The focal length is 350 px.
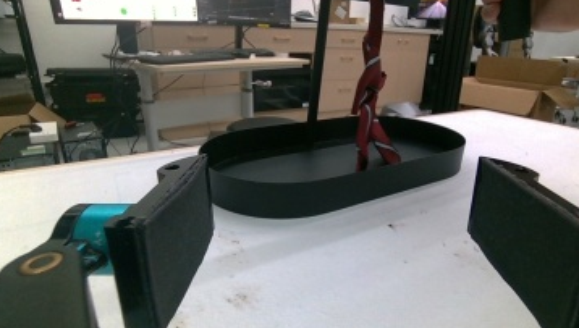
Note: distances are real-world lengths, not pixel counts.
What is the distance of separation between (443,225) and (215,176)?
18.5 centimetres

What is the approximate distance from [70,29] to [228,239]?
295.0 centimetres

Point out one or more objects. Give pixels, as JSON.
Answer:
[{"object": "dark red striped strap", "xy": [371, 102]}]

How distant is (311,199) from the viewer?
0.276 m

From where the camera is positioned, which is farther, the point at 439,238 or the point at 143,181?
the point at 143,181

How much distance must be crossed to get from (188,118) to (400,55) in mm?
1747

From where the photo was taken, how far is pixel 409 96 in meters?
2.929

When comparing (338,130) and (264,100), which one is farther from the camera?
(264,100)

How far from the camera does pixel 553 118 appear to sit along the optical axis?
1.774m

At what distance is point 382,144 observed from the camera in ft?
1.233

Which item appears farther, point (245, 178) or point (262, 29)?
point (262, 29)

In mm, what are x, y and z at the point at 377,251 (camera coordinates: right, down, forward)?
(60, 60, 237)

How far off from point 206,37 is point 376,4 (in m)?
2.367

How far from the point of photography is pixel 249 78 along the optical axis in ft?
6.841

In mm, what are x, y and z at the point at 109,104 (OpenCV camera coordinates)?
(-1261, -420, 2516)

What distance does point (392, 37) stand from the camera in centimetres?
264.8

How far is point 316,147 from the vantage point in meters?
0.439

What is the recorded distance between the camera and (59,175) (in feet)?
1.168
